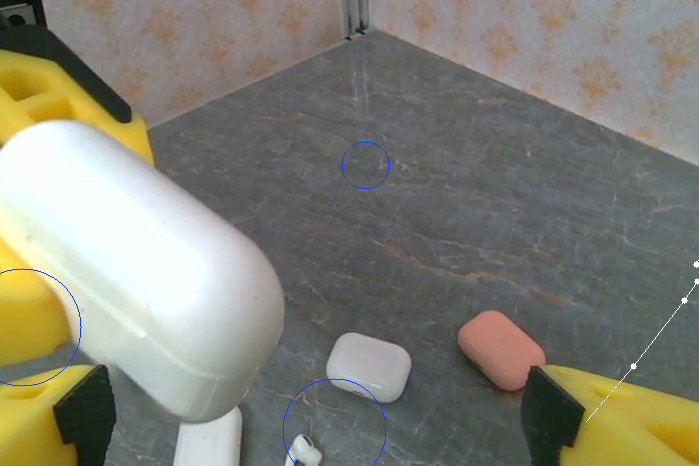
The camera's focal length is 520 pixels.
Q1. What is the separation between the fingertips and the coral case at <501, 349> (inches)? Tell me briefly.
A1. The gap is 12.7 inches.

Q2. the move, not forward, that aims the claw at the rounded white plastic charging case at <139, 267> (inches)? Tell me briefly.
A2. It needs 1.1 inches left and 1.1 inches up.

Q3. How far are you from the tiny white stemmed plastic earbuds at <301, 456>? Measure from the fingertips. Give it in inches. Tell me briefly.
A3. Around 11.3 inches to the tiny white stemmed plastic earbuds at <301, 456>.

